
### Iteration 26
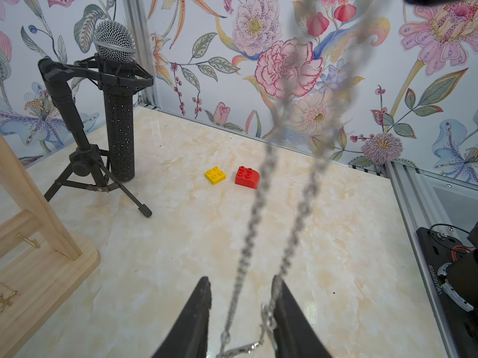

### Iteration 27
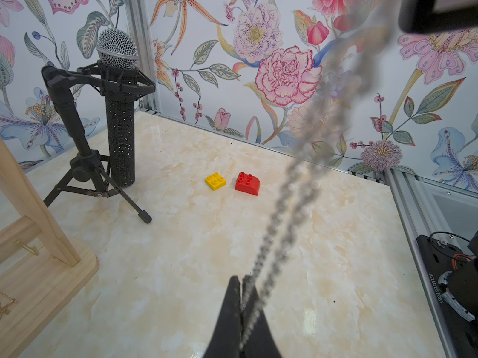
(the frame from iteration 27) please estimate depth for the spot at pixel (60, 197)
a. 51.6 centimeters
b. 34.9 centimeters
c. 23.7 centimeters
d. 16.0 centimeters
b. 34.9 centimeters
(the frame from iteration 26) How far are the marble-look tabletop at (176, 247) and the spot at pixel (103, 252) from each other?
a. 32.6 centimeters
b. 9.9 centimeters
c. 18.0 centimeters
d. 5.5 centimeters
b. 9.9 centimeters

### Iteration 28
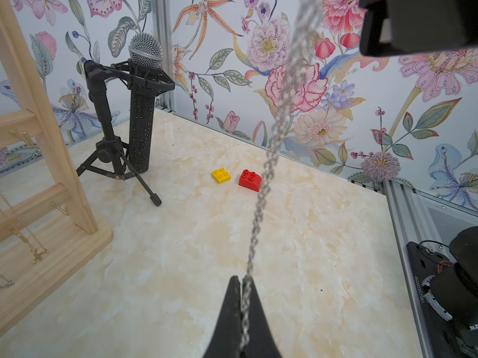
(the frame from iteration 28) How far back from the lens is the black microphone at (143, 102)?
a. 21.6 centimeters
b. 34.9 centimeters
b. 34.9 centimeters
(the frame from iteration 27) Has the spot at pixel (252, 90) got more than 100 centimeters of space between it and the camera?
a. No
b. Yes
a. No

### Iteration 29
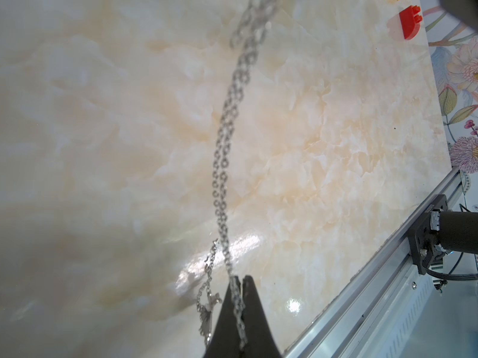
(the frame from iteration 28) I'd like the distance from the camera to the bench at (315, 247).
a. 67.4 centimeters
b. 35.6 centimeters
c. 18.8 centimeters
b. 35.6 centimeters
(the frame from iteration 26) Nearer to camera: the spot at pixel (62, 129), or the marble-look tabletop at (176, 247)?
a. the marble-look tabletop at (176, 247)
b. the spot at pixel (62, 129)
a. the marble-look tabletop at (176, 247)
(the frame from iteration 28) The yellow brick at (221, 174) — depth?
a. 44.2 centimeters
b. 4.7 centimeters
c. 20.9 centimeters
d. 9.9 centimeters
a. 44.2 centimeters
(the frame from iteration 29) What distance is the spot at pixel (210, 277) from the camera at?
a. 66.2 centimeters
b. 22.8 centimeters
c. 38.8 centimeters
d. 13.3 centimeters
d. 13.3 centimeters
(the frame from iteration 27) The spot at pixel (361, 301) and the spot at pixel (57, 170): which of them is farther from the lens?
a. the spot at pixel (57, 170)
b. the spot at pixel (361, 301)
a. the spot at pixel (57, 170)
